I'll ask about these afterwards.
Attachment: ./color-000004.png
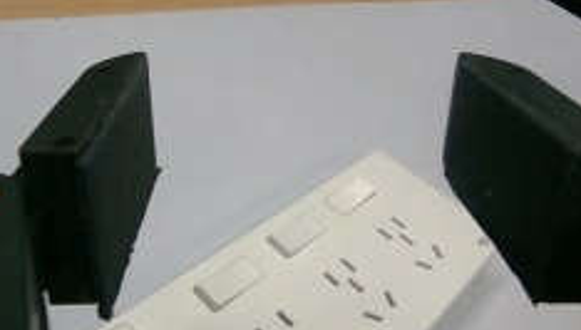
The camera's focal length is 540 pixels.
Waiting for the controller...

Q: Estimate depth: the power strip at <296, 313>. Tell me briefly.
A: It's 0.23m away.
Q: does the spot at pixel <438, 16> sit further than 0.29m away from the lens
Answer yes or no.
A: Yes.
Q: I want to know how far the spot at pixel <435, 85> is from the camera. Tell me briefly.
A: Roughly 0.47m.
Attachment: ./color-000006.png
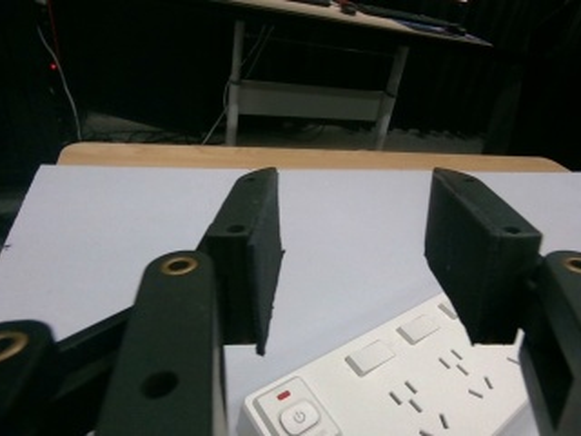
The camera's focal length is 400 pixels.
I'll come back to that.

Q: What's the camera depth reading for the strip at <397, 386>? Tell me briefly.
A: I'd estimate 0.22m.
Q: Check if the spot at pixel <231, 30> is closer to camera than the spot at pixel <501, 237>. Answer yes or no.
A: No.
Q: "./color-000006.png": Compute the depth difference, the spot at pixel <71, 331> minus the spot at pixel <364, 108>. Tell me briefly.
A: Just about -1.85m.
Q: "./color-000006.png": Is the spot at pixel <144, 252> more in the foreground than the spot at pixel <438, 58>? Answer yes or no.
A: Yes.
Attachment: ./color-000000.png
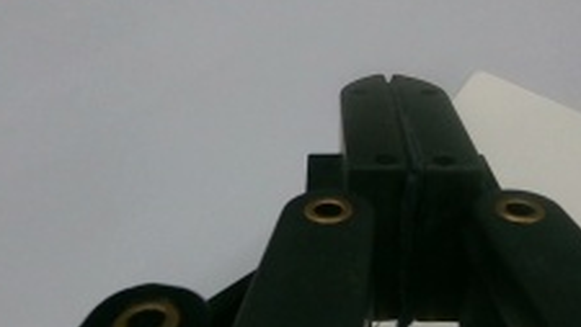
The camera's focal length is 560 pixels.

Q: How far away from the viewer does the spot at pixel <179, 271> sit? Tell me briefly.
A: Estimated at 0.20m.
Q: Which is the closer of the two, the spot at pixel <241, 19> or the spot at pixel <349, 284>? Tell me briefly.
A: Should be the spot at pixel <349, 284>.
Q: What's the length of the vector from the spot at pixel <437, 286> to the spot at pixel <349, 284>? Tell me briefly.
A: I'd say 0.03m.
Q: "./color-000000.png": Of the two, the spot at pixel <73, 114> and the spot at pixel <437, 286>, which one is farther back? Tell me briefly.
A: I'd go with the spot at pixel <73, 114>.
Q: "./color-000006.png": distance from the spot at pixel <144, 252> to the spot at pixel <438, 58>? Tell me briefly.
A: Somewhere around 2.66m.
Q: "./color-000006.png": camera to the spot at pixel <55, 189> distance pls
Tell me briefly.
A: Close to 0.38m.
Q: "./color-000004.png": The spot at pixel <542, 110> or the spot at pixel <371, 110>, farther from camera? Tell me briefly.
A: The spot at pixel <371, 110> is more distant.
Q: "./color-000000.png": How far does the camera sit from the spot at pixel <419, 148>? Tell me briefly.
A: I'd estimate 0.09m.
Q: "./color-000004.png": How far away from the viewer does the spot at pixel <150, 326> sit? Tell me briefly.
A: The depth is 0.21m.
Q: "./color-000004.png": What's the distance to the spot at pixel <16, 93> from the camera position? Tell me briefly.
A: 0.34m or so.
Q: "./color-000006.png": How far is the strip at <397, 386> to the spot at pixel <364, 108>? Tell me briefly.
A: 2.04m or so.
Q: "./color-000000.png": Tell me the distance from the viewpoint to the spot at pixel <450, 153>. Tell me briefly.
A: About 0.09m from the camera.
